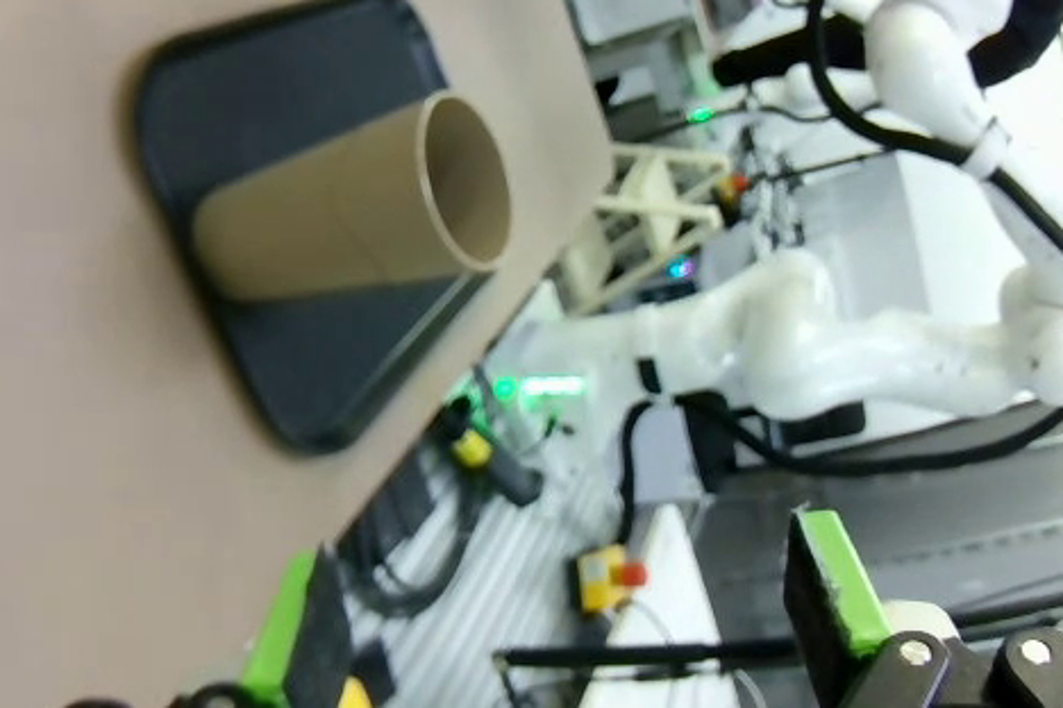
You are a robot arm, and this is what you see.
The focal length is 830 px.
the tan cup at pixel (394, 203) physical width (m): 0.072
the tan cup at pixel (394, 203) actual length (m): 0.165
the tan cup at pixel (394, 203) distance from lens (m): 0.355
